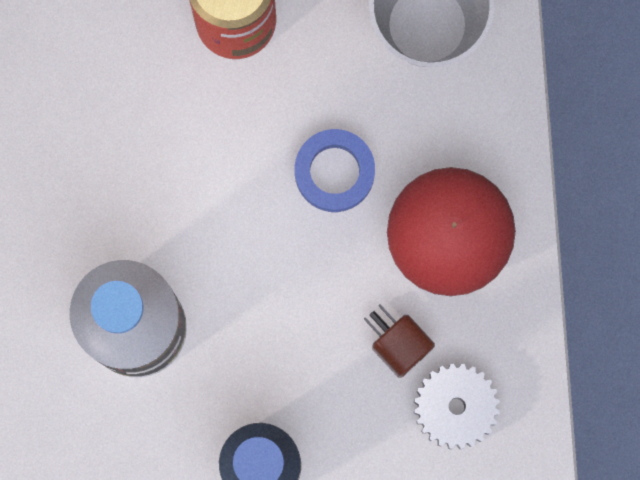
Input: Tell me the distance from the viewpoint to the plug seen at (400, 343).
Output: 1.87 m
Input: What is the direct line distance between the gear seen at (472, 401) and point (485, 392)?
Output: 0.01 m
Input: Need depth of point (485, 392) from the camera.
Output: 1.89 m
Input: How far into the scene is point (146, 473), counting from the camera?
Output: 1.90 m
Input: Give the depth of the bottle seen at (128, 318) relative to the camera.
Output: 1.71 m
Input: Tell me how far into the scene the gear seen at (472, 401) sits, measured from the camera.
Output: 1.88 m
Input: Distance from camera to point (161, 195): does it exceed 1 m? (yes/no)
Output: yes
